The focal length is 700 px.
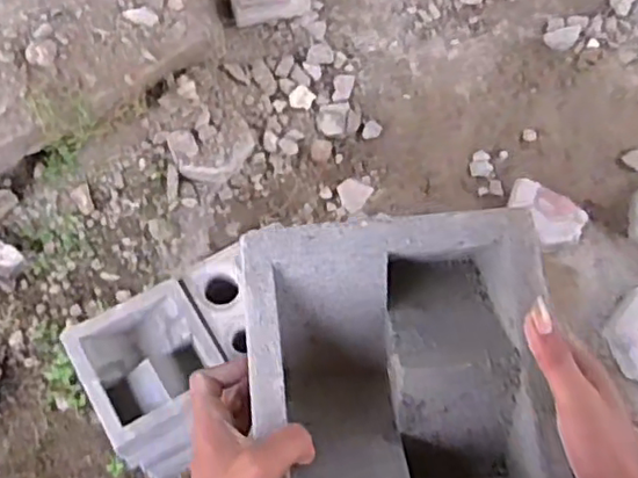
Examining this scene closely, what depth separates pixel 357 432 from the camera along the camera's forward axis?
48.8 cm

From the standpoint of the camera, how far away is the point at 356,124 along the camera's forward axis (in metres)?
1.82

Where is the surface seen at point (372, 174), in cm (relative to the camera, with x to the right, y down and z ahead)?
(13.0, -16.4, 179.5)

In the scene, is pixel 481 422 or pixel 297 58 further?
pixel 297 58

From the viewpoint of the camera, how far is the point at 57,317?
157.6 centimetres

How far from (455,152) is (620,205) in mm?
411

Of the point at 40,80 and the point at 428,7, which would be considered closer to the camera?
the point at 40,80

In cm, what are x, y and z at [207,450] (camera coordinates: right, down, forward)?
(-7.2, 13.3, 44.0)

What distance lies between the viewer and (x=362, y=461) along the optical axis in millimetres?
469

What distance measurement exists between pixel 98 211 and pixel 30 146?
0.23m

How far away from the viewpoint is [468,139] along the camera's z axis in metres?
1.85

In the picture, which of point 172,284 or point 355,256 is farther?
point 172,284

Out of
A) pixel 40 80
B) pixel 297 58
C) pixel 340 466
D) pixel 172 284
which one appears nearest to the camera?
pixel 340 466

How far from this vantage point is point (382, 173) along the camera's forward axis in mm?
1799

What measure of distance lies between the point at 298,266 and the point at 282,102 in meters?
1.42

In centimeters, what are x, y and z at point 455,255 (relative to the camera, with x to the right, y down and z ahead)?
(9.0, 1.1, 48.6)

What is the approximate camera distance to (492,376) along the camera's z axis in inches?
18.44

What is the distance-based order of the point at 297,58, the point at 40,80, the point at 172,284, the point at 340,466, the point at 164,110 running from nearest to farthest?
the point at 340,466 < the point at 172,284 < the point at 40,80 < the point at 164,110 < the point at 297,58

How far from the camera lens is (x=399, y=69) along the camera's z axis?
190.3 centimetres

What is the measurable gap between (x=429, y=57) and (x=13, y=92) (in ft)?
3.51

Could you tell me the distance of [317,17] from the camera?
1.93 metres

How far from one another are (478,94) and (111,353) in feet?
4.00

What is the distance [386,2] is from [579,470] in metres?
1.74
